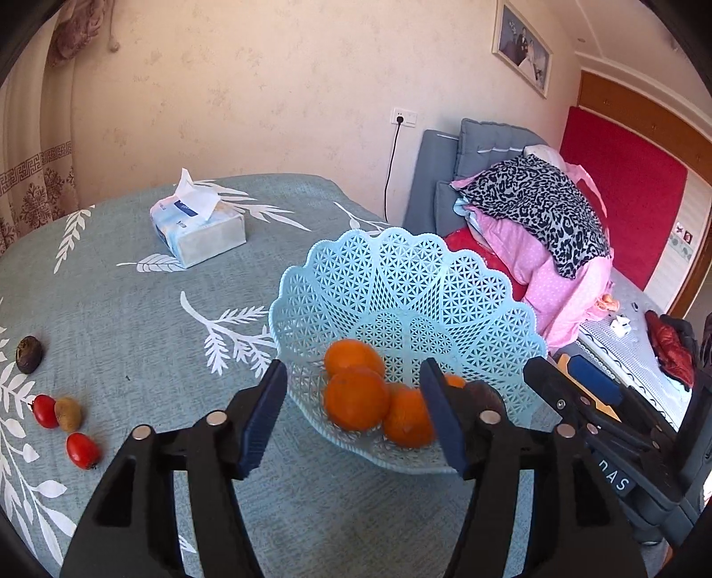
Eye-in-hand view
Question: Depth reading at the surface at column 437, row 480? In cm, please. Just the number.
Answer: 14.7

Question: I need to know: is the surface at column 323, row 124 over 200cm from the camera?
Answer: no

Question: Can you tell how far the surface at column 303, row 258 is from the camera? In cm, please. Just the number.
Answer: 31.9

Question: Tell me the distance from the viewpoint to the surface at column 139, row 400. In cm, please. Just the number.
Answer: 14.9

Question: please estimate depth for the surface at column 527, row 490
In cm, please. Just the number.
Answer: 13.2

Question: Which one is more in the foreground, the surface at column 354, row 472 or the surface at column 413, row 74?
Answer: surface at column 354, row 472

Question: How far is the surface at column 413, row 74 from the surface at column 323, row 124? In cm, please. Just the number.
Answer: 58.5

